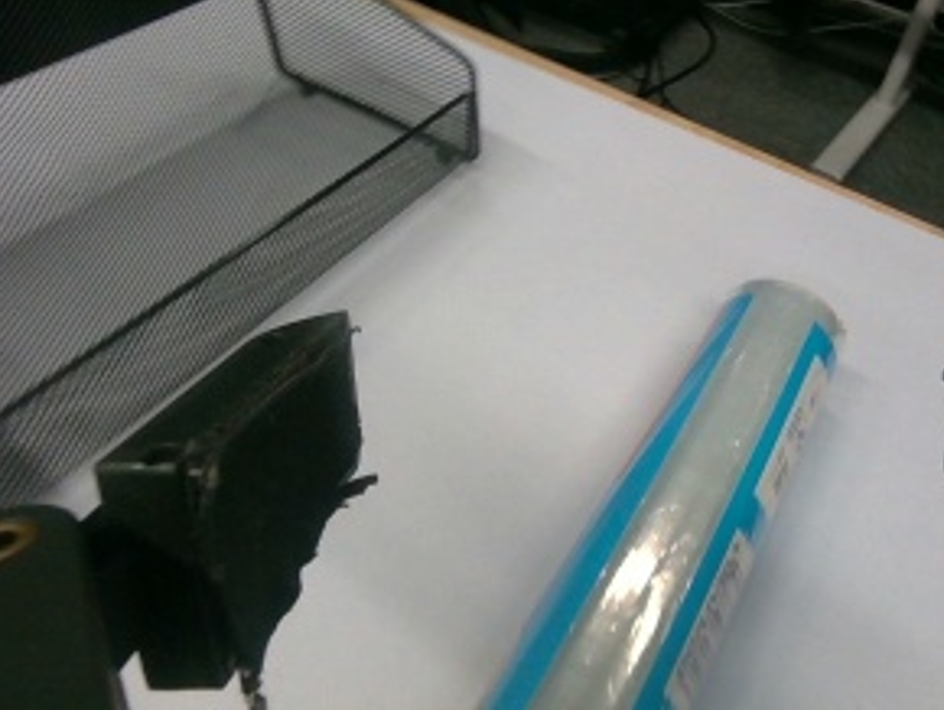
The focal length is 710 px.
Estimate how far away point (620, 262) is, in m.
0.398
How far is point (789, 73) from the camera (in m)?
1.838
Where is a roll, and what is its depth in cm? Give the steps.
Pixel: (691, 516)
Edges: (619, 485), (750, 559)
Apparent span = sqrt((750 - 619)^2 + (559 - 485)^2) = 150 px
True span ≈ 5.1 cm
Distance from the camera = focal length * true span / apparent span = 710 * 5.1 / 150 = 24.1 cm
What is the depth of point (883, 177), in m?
1.591
